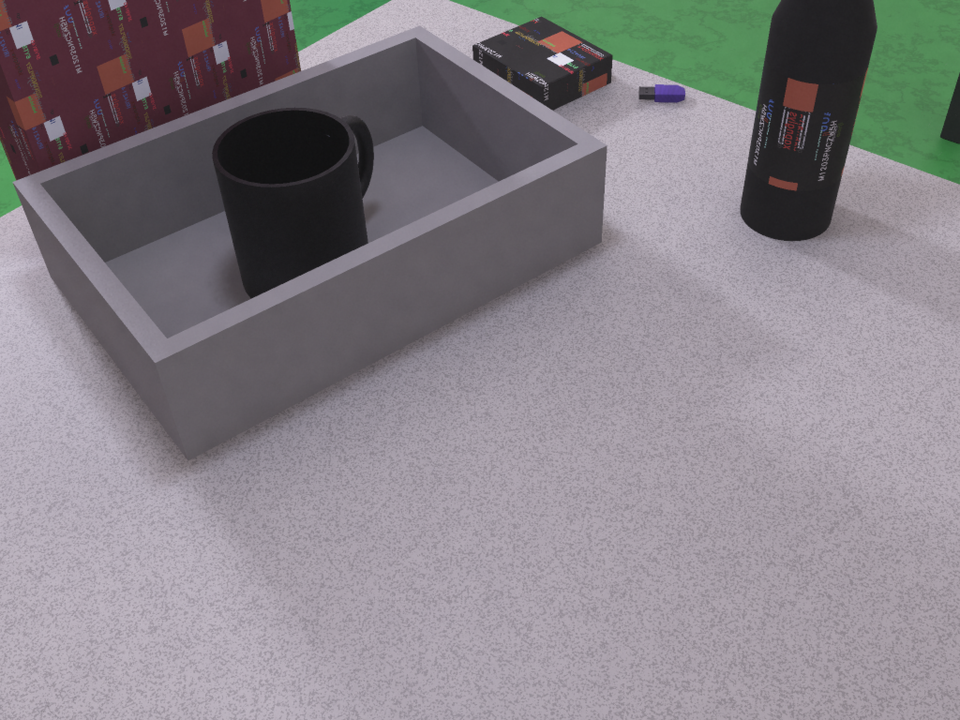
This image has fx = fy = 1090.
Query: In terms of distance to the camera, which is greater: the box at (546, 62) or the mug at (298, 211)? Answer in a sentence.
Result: The box is the farther one.
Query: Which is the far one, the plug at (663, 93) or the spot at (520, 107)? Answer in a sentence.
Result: It would be the plug at (663, 93).
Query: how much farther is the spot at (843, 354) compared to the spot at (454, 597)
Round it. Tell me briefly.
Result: 4 inches farther.
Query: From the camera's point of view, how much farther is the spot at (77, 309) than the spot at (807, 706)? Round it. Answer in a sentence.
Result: My estimate is 8 inches.
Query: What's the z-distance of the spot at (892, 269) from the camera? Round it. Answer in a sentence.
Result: I'd say 27 inches.
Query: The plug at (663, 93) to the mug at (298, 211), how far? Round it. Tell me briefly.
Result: 14 inches
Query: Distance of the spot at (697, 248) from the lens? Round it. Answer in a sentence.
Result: The depth is 28 inches.
